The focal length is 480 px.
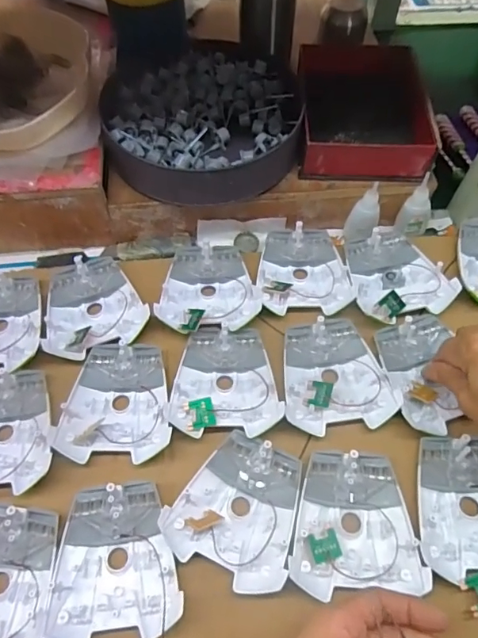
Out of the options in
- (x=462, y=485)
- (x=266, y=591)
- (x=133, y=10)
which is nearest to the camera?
(x=266, y=591)

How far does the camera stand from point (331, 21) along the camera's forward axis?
585 millimetres

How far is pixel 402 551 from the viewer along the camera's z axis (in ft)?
1.21

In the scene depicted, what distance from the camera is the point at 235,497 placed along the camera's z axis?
1.304 feet

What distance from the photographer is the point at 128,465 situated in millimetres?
411

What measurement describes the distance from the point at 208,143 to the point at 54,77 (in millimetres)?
184

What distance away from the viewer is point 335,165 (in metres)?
0.49

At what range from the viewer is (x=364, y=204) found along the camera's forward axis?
50.2 cm

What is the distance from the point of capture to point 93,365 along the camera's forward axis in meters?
0.45

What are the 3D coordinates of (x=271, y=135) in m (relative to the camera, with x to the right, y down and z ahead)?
(0.035, -0.198, 0.516)

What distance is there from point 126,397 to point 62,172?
0.760 feet

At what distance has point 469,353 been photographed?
1.157 ft

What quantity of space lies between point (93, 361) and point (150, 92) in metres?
0.31

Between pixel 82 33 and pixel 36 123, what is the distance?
0.427 feet

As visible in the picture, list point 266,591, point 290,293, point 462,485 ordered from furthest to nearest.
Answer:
point 290,293 → point 462,485 → point 266,591

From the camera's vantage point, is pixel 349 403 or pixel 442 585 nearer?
pixel 442 585

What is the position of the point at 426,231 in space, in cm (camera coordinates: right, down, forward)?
(21.6, -10.0, 55.1)

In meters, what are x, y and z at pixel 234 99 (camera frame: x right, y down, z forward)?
(-0.005, -0.247, 0.539)

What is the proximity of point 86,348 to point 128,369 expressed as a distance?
4.7 centimetres

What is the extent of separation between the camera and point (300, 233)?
525 millimetres

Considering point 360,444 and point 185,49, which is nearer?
point 360,444

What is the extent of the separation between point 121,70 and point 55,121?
4.99 inches

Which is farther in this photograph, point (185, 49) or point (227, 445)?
point (185, 49)
